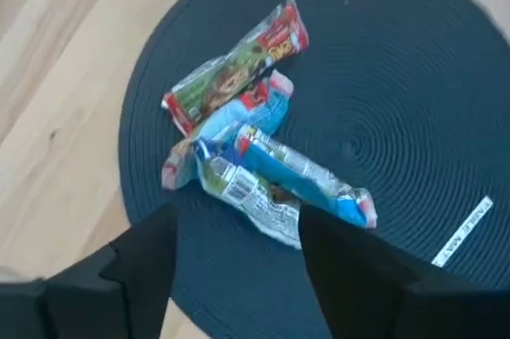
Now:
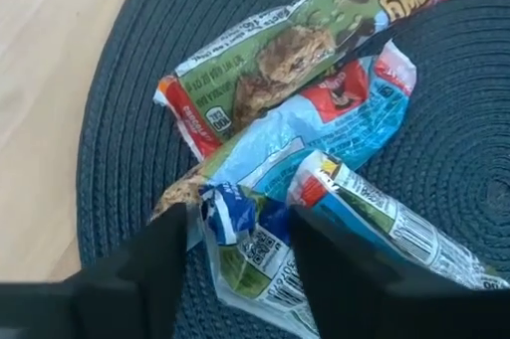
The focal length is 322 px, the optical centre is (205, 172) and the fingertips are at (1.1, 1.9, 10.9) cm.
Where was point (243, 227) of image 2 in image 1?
[213, 156]
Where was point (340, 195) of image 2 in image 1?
[257, 143]
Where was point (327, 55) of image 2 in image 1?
[245, 78]
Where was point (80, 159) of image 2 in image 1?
[120, 144]
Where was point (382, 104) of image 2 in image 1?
[276, 101]
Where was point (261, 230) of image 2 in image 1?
[221, 159]
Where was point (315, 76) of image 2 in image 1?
[242, 88]
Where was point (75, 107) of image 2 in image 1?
[115, 116]
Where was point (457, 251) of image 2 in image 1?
[319, 168]
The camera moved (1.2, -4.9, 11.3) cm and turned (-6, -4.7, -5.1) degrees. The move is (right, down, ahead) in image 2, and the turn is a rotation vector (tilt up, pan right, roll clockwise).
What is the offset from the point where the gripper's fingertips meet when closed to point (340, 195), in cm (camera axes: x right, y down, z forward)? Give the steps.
Match in image 1: (257, 143)
Lens distortion: small
With the camera's turn undone = (257, 143) rotated by (6, 4.7, 5.1) degrees = (289, 114)
Shift in y = 114 - 195 = -81 px
Pixels from centre = 114 - 172 = -58 px
Depth = (focal length * move down - pixels from centre * move ahead) / shift = (322 * (-4.9) - (-58) * 11.3) / (-81) = (-1577.8 - (-655.4)) / (-81) = -922.4 / (-81) = 11.4 cm
Right of the camera = (x - centre x) * depth / focal length = (340 - 205) * 11.4 / 322 = 4.8 cm
Down from the camera = (y - centre y) * depth / focal length = (195 - 172) * 11.4 / 322 = 0.8 cm
Offset = (right, down, depth) - fingertips = (4.8, 0.8, 11.4) - (1.1, 1.9, 10.9) = (3.7, -1.1, 0.5) cm
Between the fingers? maybe
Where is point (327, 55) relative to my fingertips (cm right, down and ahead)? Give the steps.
Match in image 1: (245, 78)
Lens distortion: small
With the camera's turn undone = (245, 78) rotated by (6, 4.7, 5.1) degrees = (284, 44)
Shift in x = 284 - 327 = -43 px
Pixels from centre = 284 - 205 = 79 px
Depth = (focal length * move right - pixels from centre * move ahead) / shift = (322 * 1.2 - 79 * 11.3) / (-43) = (386.4 - 892.7) / (-43) = -506.3 / (-43) = 11.8 cm
Right of the camera = (x - centre x) * depth / focal length = (327 - 205) * 11.8 / 322 = 4.5 cm
Down from the camera = (y - centre y) * depth / focal length = (55 - 172) * 11.8 / 322 = -4.3 cm
Offset = (right, down, depth) - fingertips = (4.5, -4.3, 11.8) - (1.1, 1.9, 10.9) = (3.4, -6.2, 0.9) cm
Between the fingers? no
